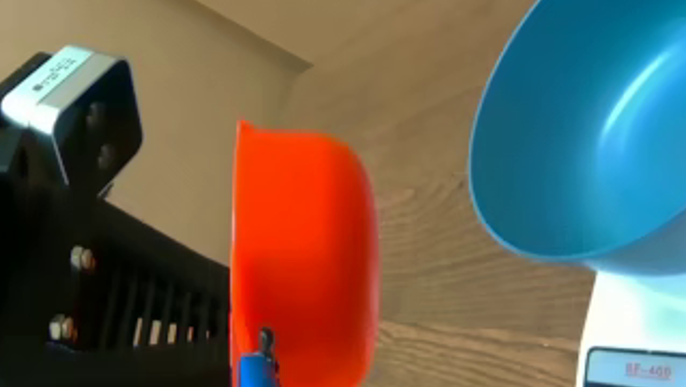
Given the spot at pixel (x=29, y=377) and the spot at pixel (x=588, y=222), return the one farther from the camera. Answer in a sentence.
Answer:
That's the spot at pixel (x=588, y=222).
Say whether the spot at pixel (x=577, y=304) sits closer to the lens than the spot at pixel (x=37, y=345) does.
Answer:
No
Find the depth of the spot at pixel (x=545, y=175). Report lengths in cm. Tell me briefly.
Answer:
Somewhere near 38.4 centimetres.
So how far away from us is the spot at pixel (x=299, y=69) in this picture (cm)? Tell me briefly.
Answer:
107.4 centimetres.
Estimate the camera's range to the spot at pixel (x=676, y=29). Report lengths in cm. Tell me briefly.
Answer:
About 37.0 centimetres.
